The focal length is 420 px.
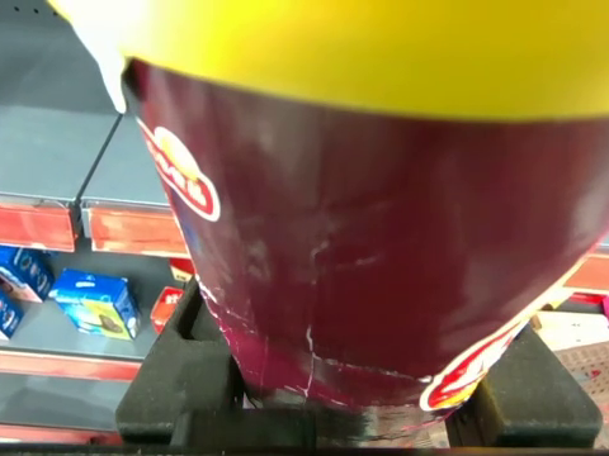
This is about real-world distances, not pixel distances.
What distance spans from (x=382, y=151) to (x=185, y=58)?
0.021 metres

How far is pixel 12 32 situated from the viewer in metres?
0.522

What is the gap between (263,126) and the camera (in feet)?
0.134

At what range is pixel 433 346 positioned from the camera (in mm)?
60

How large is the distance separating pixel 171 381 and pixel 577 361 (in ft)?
1.411

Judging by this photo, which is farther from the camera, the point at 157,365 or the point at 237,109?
the point at 157,365

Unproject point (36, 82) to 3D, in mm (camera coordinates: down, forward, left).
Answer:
(-166, 473, 307)

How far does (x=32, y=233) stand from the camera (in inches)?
15.04

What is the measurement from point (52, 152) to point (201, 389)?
428 mm

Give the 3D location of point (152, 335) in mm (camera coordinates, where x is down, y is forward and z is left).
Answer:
(178, 689, 251)

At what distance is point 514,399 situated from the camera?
7.2 centimetres

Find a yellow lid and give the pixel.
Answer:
[409,57]

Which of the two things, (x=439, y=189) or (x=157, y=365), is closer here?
(x=439, y=189)

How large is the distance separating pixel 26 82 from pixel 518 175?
0.571m

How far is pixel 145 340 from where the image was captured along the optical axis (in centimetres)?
68.8

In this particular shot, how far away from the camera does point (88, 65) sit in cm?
49.6

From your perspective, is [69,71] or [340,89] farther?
[69,71]

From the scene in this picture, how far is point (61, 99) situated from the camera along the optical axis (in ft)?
1.511
